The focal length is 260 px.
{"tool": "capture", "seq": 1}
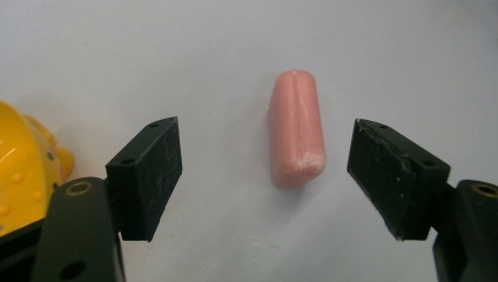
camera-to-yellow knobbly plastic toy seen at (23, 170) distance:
17.7 centimetres
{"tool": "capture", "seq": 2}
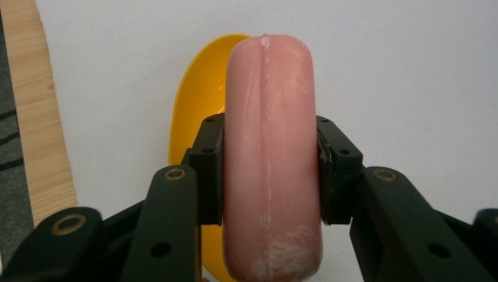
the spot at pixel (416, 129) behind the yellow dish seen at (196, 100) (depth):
4.7 centimetres
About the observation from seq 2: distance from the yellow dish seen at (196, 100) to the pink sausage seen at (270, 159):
8.7 centimetres
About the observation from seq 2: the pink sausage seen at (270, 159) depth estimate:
6.9 centimetres
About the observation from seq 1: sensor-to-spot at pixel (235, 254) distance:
18.7 centimetres
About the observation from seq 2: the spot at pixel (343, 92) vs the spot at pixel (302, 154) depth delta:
12.5 centimetres
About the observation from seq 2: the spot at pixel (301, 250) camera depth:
6.6 centimetres
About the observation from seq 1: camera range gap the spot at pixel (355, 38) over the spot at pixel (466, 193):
19.9 centimetres
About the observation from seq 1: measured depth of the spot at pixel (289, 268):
18.5 centimetres
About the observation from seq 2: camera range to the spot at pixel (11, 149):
77.8 centimetres
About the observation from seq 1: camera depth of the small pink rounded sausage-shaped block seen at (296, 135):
16.6 centimetres
